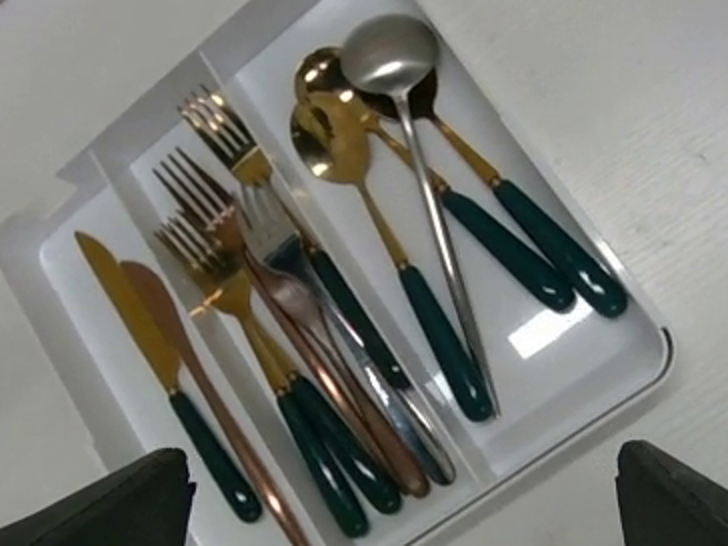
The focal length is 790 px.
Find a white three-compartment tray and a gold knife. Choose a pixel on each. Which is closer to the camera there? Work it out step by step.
White three-compartment tray: at (571, 369), depth ≈ 37.2 cm
Gold knife: at (161, 355), depth ≈ 43.0 cm
Compare the depths: 37.2 < 43.0
Closer: white three-compartment tray
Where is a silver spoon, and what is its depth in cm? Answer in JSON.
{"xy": [389, 53], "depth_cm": 38.4}
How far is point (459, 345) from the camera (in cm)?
37.8
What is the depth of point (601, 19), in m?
0.376
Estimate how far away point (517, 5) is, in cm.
38.7
